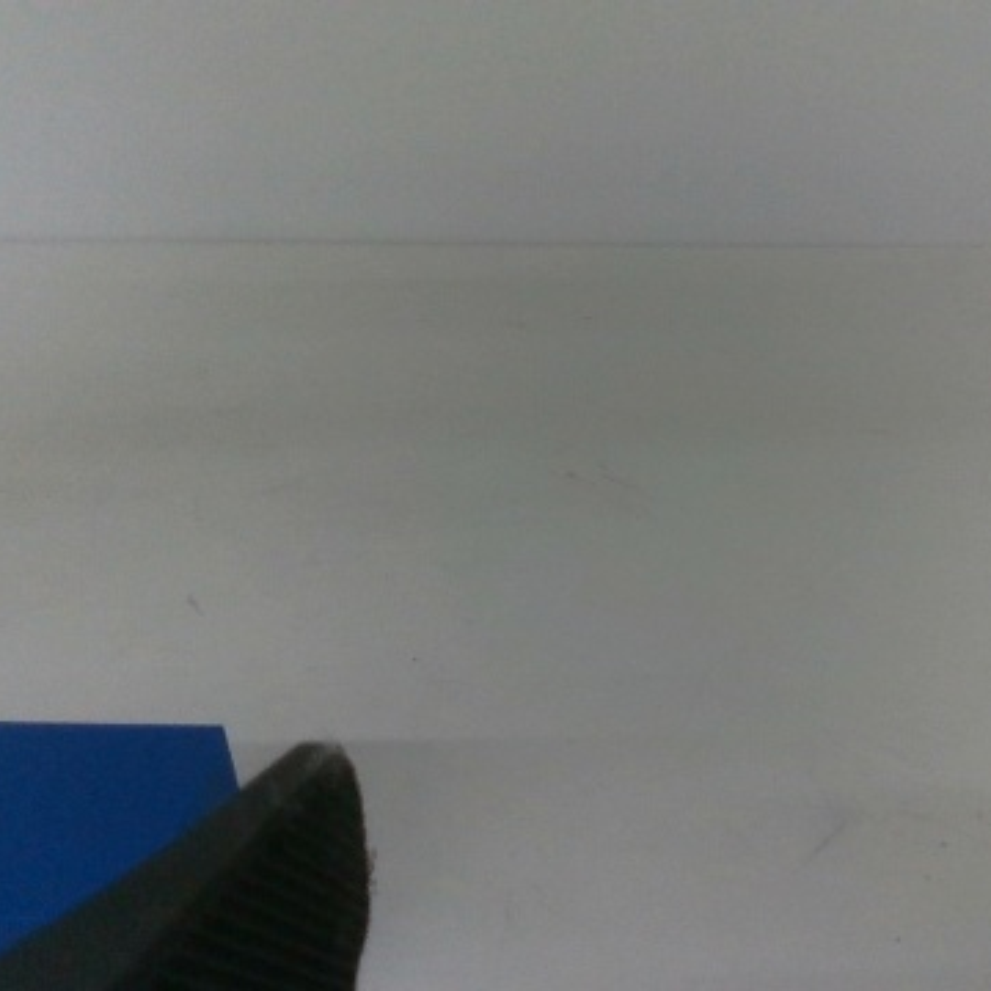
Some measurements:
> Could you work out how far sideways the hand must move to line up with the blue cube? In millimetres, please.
Left: 129mm
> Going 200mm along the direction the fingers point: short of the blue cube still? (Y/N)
N
